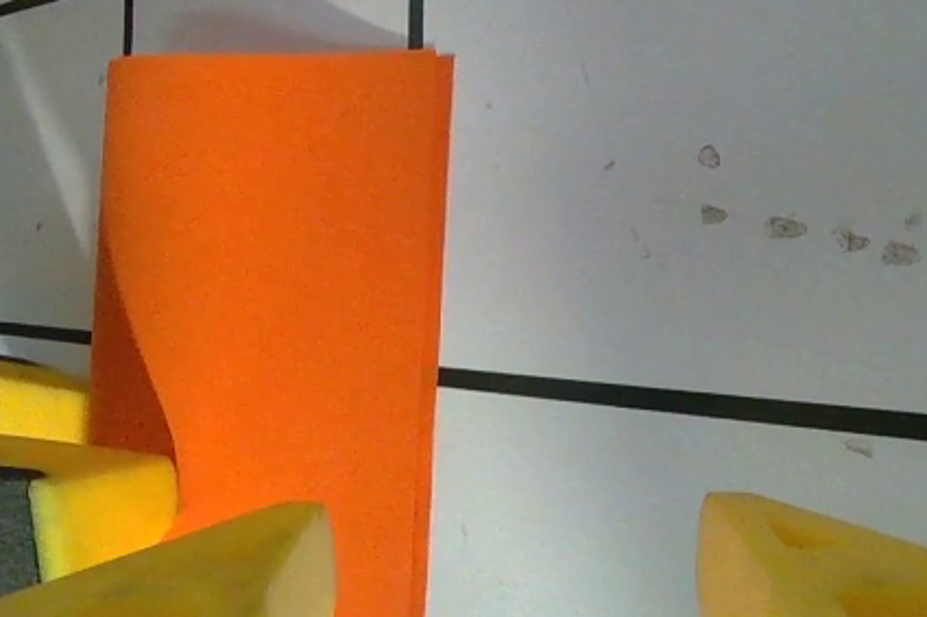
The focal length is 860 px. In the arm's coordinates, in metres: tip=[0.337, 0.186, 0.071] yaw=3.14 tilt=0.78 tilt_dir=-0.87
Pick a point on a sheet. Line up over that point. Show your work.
Sheet: pixel (286, 284)
Going straight down, the gripper lands at: (706, 462)
Offset right in the image ≈ -0.091 m
Offset up in the image ≈ 0.032 m
Image right, in the arm's axes = (cos(yaw), sin(yaw)) = (cos(3.14), sin(3.14)) = (-1.000, 0.002)
Image up, in the arm's axes = (-sin(yaw), cos(yaw)) = (-0.002, -1.000)
Move = offset right × image right + offset up × image up = -0.091 × (-1.000, 0.002) + 0.032 × (-0.002, -1.000) = (0.091, -0.032) m
Target = tip + move = (0.337, 0.186) + (0.091, -0.032) = (0.428, 0.154) m
Length of the move = √(0.091² + (-0.032)²) = 0.096 m
Lined up to begin with (within 0.02 m)? 0.096 ≥ 0.02, so no
